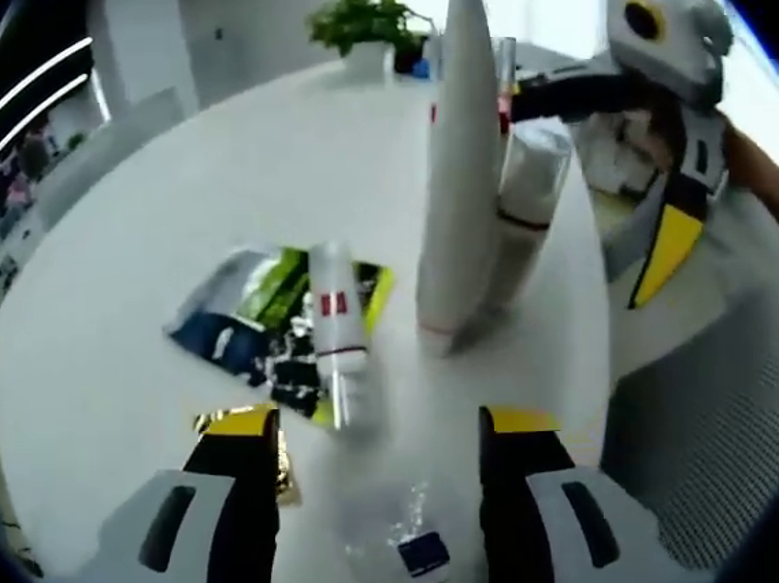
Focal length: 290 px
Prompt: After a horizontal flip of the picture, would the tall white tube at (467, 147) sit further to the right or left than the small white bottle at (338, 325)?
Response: Left

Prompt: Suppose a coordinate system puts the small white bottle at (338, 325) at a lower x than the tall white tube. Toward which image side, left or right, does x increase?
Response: Right

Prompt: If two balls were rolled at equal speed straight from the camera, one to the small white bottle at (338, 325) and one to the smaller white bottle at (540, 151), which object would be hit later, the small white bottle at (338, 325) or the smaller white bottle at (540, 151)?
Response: The small white bottle

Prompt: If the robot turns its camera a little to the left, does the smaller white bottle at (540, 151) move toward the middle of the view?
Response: No

